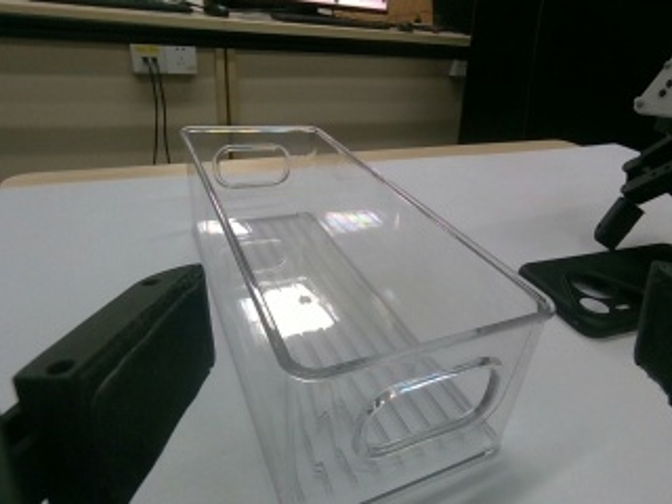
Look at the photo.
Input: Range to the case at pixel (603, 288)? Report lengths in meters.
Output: 0.293
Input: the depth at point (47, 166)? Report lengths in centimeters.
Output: 136.3
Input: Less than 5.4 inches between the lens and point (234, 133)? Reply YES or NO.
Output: NO
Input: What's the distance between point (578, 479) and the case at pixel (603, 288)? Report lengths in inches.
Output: 6.3
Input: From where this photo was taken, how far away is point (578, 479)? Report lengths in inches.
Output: 6.9
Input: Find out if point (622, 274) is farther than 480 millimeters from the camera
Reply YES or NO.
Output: NO
